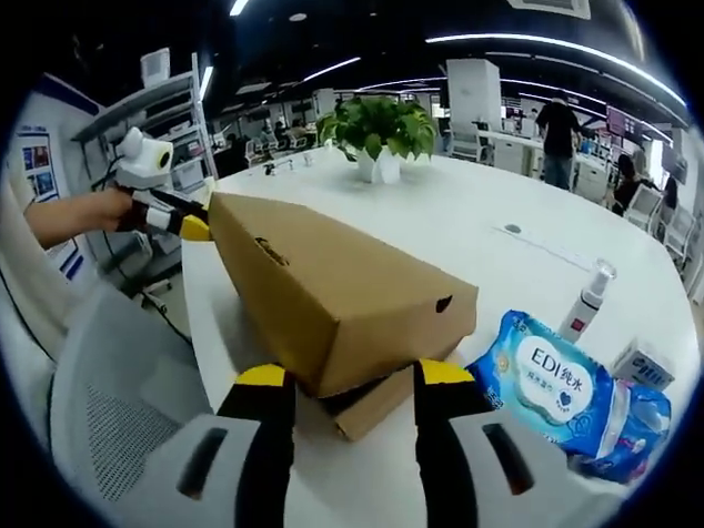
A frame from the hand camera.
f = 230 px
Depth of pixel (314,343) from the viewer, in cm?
8.1

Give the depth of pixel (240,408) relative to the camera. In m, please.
0.063

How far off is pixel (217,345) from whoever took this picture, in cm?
26.6

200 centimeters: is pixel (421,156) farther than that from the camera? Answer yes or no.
No.

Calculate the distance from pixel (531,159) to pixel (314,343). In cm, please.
358.7

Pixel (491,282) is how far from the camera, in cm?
30.2

